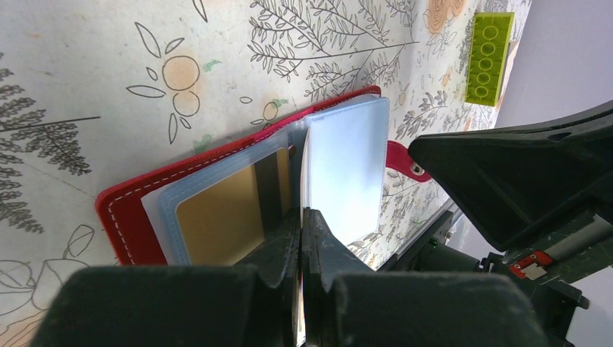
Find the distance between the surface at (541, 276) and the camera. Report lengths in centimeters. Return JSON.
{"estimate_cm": 15.0}
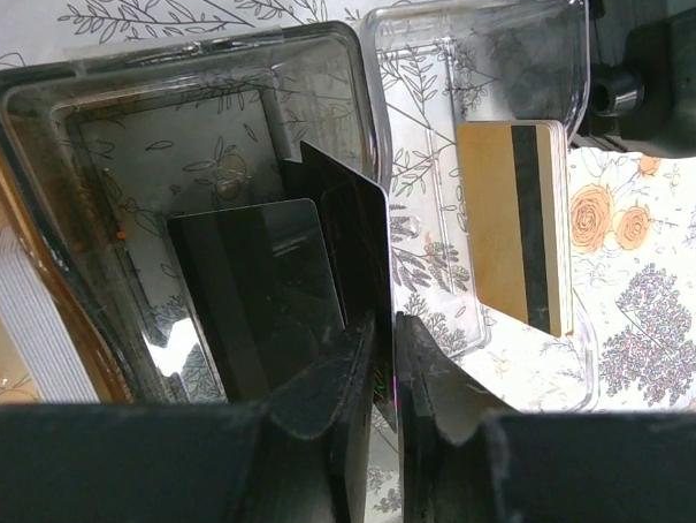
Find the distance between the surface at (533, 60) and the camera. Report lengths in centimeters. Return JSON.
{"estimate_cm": 17.4}
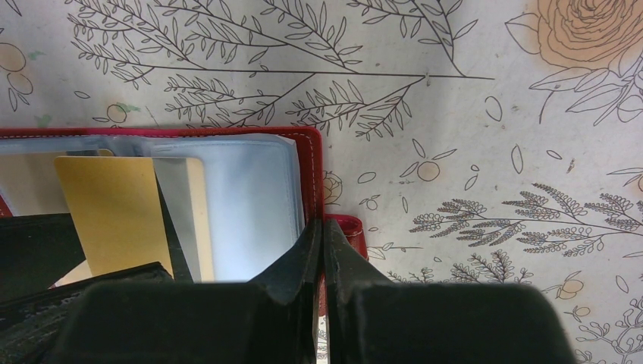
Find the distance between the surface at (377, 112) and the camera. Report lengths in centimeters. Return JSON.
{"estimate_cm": 12.6}
